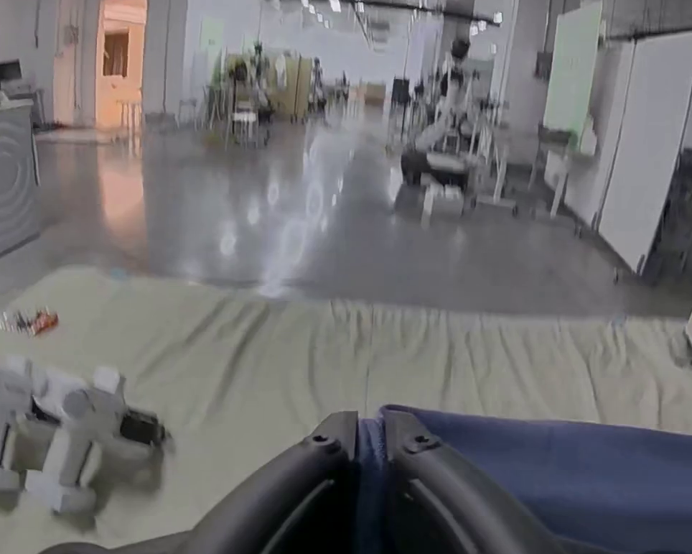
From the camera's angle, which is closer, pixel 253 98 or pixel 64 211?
pixel 64 211

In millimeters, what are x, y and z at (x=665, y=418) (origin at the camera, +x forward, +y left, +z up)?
(655, -664, -317)

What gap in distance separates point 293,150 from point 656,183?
414.3 centimetres

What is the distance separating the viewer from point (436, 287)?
220.9 centimetres

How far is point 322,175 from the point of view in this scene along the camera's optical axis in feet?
13.792

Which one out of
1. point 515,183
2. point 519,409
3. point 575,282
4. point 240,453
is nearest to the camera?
point 240,453

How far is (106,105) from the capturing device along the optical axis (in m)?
5.811

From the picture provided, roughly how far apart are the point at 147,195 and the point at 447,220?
100.81 inches

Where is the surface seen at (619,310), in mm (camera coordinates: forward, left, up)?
(2082, -1631, -229)

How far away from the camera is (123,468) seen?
20.28 inches

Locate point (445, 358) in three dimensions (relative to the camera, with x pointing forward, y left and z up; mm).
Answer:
(844, -210, -175)

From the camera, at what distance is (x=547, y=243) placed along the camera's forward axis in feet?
9.870

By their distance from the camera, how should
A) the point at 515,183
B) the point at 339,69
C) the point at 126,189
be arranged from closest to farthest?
the point at 126,189 → the point at 515,183 → the point at 339,69

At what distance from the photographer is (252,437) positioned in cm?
61.2

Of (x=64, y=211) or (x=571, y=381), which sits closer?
(x=571, y=381)

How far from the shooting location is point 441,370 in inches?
31.71

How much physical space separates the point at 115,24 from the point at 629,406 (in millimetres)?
7923

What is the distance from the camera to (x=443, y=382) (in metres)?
0.771

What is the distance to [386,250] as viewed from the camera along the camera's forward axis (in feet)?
8.631

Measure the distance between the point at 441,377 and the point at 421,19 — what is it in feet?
22.071

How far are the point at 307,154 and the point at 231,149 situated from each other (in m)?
0.989

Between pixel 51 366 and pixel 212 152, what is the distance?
4559mm

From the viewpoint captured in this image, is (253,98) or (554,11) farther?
(253,98)
